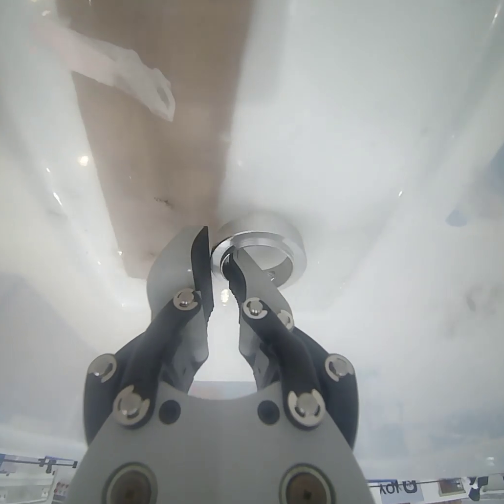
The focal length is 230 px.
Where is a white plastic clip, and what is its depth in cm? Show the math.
Pixel: (134, 85)
Edges: (34, 25), (173, 98)
Size in the image = √((173 - 34)² + (98 - 25)²) = 157 px
Real size ≈ 5.4 cm
Depth = focal length · real size / size in the image = 230 · 5.4 / 157 = 7.9 cm
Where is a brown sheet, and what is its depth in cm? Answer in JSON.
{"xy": [164, 138], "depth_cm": 9.9}
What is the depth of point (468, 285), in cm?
14.5
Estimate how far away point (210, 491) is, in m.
0.044
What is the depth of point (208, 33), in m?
0.073
